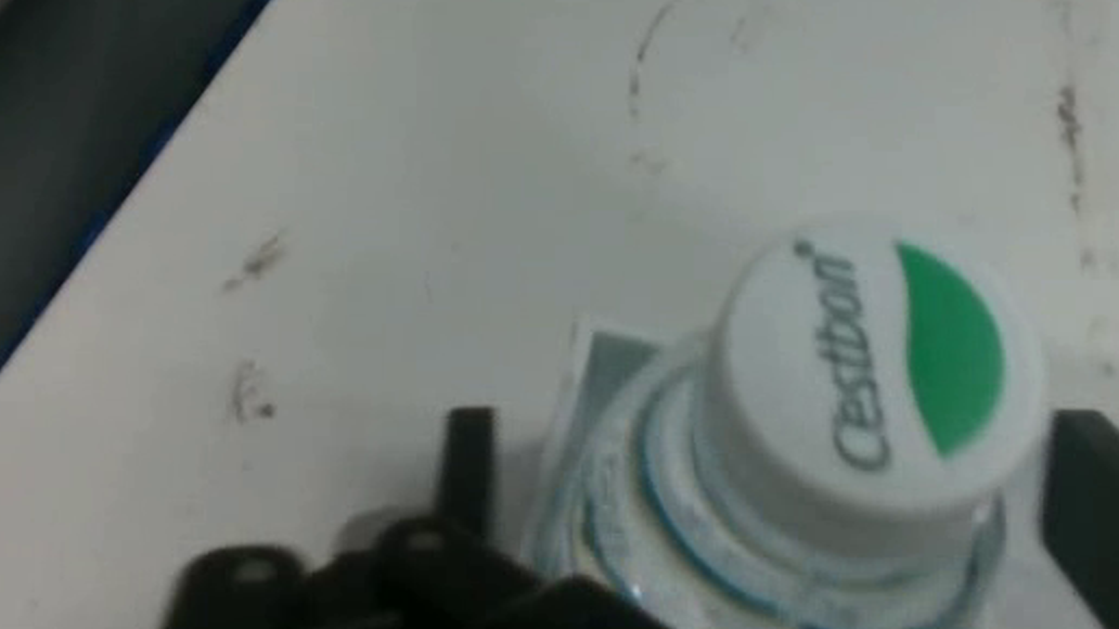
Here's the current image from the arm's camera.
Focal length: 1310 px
Prompt: Before the grasp: does the white cap fit within a 0.06 meters grip aperture? (yes/no)
Response: Yes

